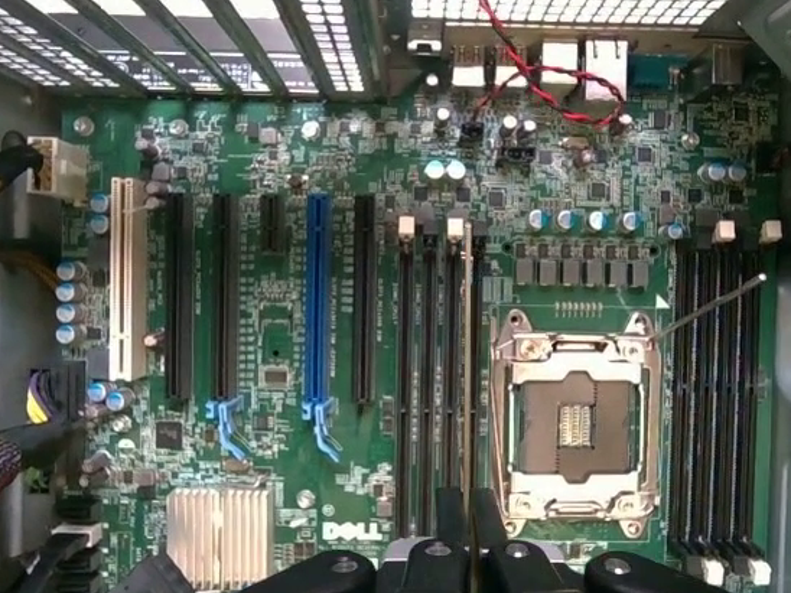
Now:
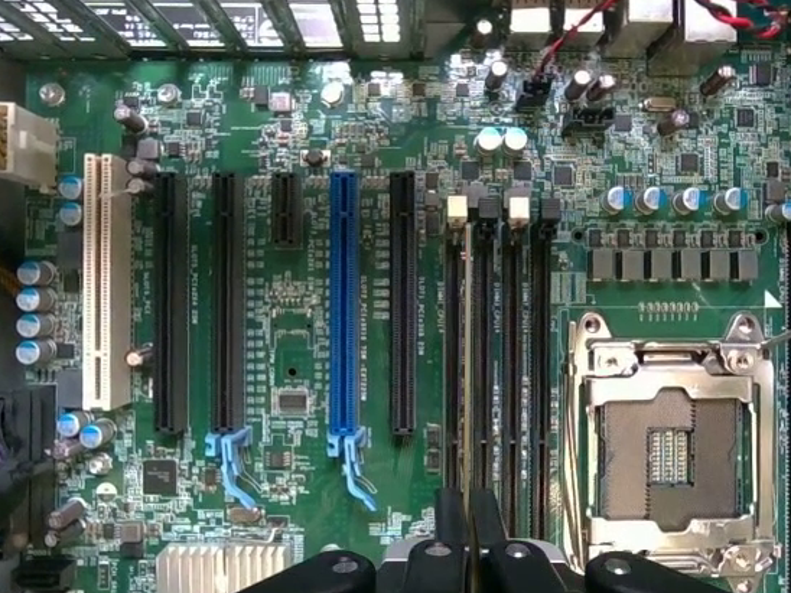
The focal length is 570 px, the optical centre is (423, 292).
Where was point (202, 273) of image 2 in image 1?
[204, 273]
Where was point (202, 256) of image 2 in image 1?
[204, 259]
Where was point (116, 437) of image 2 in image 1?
[134, 403]
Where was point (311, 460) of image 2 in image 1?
[290, 424]
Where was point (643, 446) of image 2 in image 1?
[554, 417]
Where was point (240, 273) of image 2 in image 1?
[235, 273]
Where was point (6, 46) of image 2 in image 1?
[47, 89]
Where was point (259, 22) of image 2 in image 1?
[251, 69]
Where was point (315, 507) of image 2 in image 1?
[293, 460]
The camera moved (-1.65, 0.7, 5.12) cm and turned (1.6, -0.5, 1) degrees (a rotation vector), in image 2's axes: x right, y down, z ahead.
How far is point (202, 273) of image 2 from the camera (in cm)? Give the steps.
In image 1: (204, 273)
Lens distortion: small
Without the rotation = (204, 273) rotated by (-1.6, 0.5, -1) degrees = (210, 293)
Disparity in y = 293 - 273 = 20 px
Pixels from centre = 293 - 292 = 1 px
Depth = (focal length × move down - pixels from centre × move ahead) / disparity = (570 × 0.7 - 1 × 5.12) / 20 = (399 - 5.12) / 20 = 393.88 / 20 = 19.7 cm
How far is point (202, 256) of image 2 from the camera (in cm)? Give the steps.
In image 1: (204, 259)
Lens distortion: small
Without the rotation = (204, 259) rotated by (-1.6, 0.5, -1) degrees = (210, 279)
Disparity in y = 279 - 256 = 23 px
Pixels from centre = 279 - 292 = -13 px
Depth = (focal length × move down - pixels from centre × move ahead) / disparity = (570 × 0.7 - (-13) × 5.12) / 23 = (399 - (-66.56)) / 23 = 465.56 / 23 = 20.2 cm
